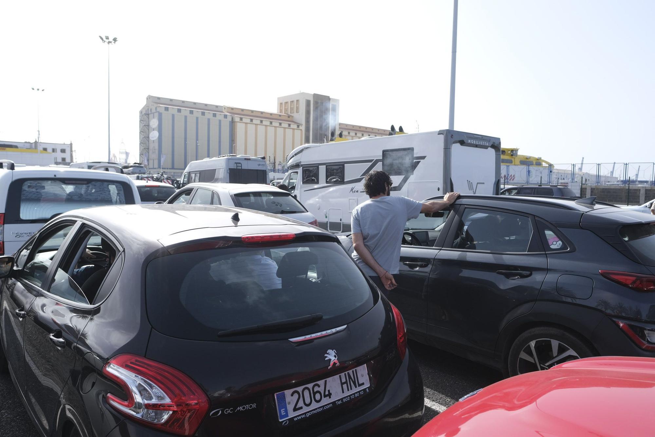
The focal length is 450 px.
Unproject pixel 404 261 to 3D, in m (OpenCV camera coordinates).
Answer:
(0.75, 0.42, 4.40)

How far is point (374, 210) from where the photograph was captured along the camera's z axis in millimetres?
4004

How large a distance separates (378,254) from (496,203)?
111 centimetres

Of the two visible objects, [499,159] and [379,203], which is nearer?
[379,203]

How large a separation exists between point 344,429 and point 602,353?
210 cm

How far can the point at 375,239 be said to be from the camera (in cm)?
401

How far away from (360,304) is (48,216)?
485cm

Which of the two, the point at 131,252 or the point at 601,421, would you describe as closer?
the point at 601,421

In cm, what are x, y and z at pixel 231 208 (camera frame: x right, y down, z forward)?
(-62, -6, 294)

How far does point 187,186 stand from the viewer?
29.2ft

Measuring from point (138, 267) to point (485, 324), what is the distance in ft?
9.15

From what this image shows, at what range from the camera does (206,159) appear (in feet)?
59.4

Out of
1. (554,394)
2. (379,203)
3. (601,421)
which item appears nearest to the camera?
(601,421)

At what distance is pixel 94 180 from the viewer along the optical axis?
5891 millimetres

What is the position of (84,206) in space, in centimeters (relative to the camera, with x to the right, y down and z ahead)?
(-316, -16, 588)

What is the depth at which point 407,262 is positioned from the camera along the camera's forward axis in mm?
4363

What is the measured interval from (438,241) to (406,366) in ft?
6.88

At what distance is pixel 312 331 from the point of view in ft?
6.49

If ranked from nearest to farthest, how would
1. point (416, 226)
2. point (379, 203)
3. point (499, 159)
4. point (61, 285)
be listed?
point (61, 285) < point (379, 203) < point (416, 226) < point (499, 159)

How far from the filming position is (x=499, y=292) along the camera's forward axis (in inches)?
141

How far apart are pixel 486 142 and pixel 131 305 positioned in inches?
407

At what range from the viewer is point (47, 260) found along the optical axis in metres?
3.08

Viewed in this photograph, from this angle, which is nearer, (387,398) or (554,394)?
(554,394)
